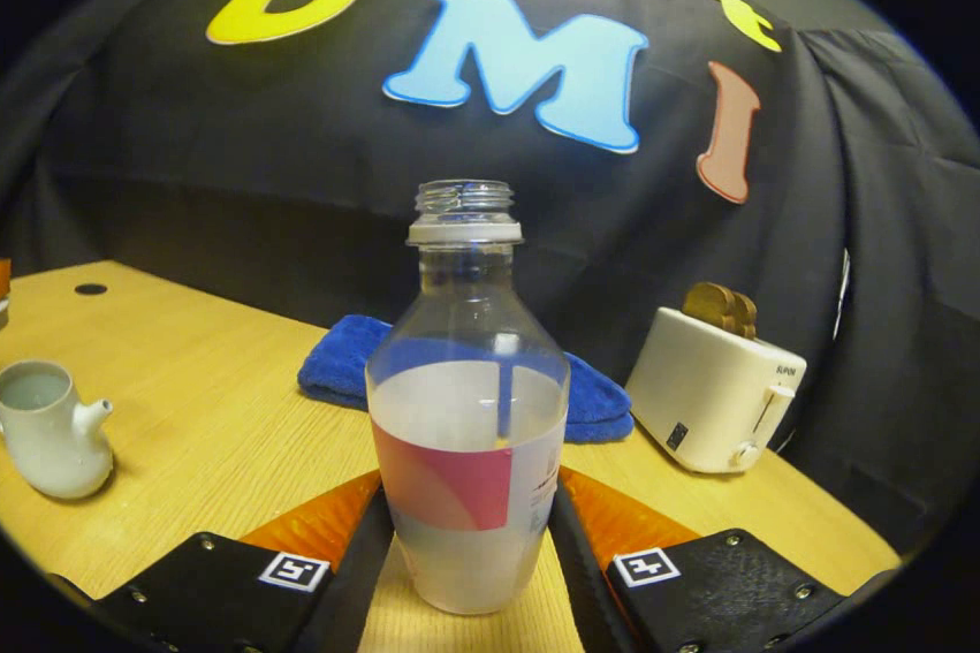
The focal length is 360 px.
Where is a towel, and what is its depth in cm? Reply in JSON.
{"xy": [343, 361], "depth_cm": 32.8}
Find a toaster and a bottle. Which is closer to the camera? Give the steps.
Toaster: at (718, 389), depth ≈ 28.6 cm
Bottle: at (468, 407), depth ≈ 8.3 cm
Comparison: 8.3 < 28.6
Closer to the camera: bottle
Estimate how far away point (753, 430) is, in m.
0.265
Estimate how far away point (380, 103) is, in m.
0.395
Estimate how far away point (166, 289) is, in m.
0.433
